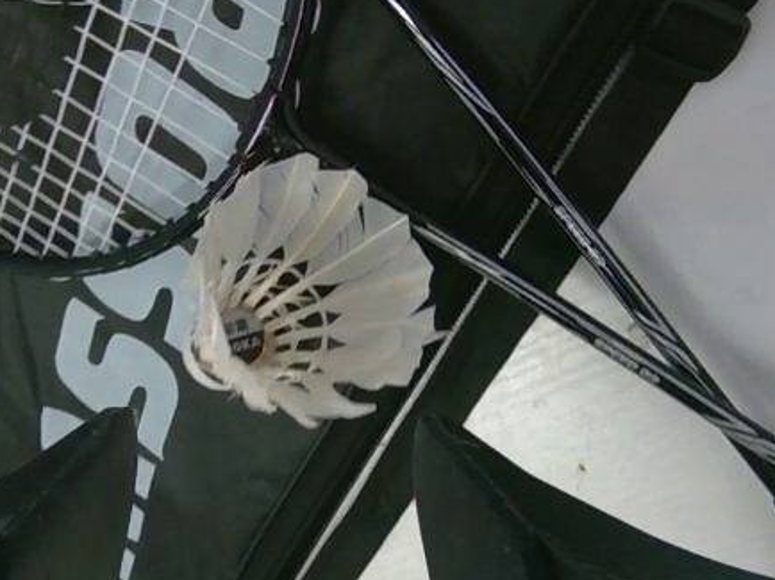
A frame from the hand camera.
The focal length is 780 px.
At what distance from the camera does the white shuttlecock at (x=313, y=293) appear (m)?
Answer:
0.205 m
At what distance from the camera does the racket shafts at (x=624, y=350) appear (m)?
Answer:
0.200 m
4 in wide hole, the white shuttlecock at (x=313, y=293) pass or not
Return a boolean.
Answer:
True
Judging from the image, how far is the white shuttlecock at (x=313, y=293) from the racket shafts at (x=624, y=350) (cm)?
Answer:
8.2 cm
